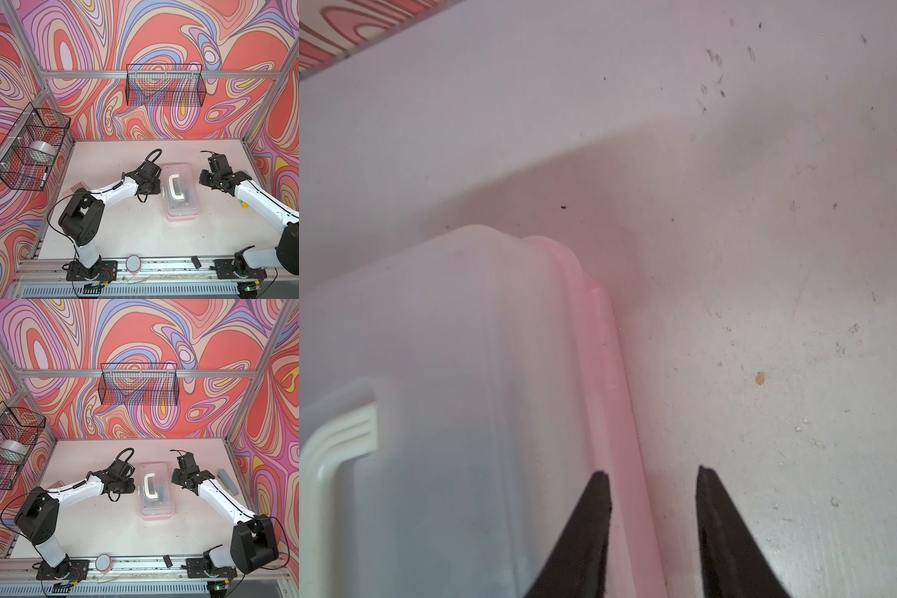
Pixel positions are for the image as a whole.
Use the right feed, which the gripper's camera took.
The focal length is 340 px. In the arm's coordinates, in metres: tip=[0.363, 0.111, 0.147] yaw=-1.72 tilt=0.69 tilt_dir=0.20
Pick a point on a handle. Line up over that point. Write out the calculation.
Handle: pixel (328, 466)
Where the gripper would land: (700, 414)
Offset right in the picture ~ -0.130 m
Offset up in the picture ~ -0.004 m
Picture right, in the arm's axes = (cos(yaw), sin(yaw)) = (cos(-1.72), sin(-1.72)) = (-0.149, -0.989)
Picture up, in the arm's axes = (-sin(yaw), cos(yaw)) = (0.989, -0.149)
Move = offset right * picture right + offset up * picture up = -0.130 * (-0.149, -0.989) + (-0.004) * (0.989, -0.149) = (0.015, 0.129) m
Target = tip + move = (0.363, 0.111) + (0.015, 0.129) = (0.378, 0.240) m
Distance to move = sqrt(0.015**2 + 0.129**2) = 0.130 m
Already lined up (within 0.02 m)? 0.130 >= 0.02, so no
